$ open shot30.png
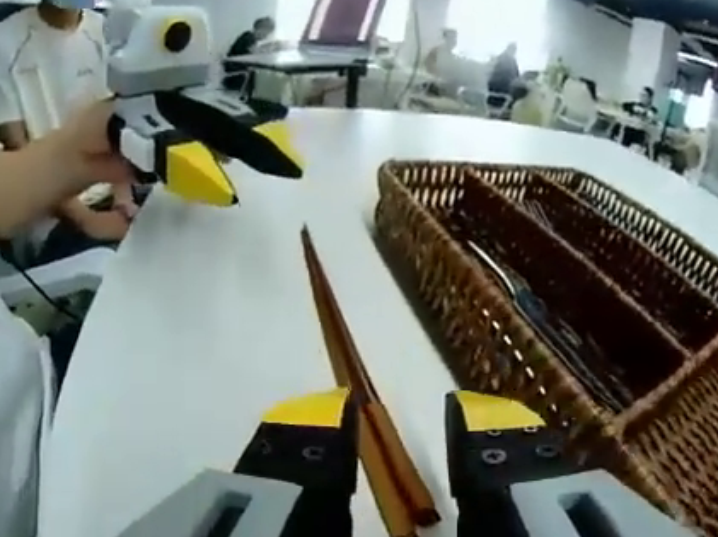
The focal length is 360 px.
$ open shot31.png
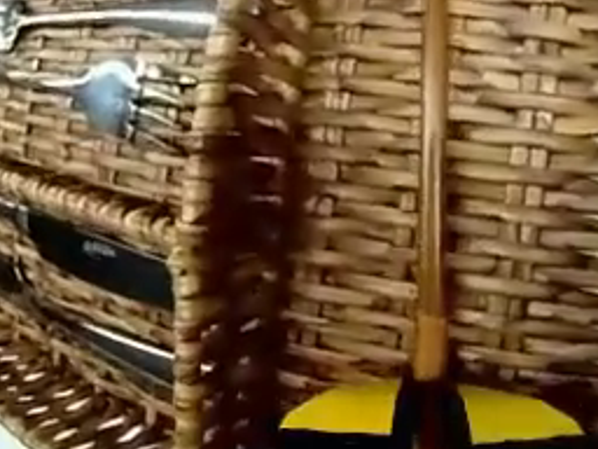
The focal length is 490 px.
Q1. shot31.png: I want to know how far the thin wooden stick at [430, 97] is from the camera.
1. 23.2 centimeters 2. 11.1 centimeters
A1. 2. 11.1 centimeters

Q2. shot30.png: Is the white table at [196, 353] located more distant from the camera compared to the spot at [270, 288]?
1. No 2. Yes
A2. 1. No

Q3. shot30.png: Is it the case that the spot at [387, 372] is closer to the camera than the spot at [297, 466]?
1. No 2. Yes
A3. 1. No

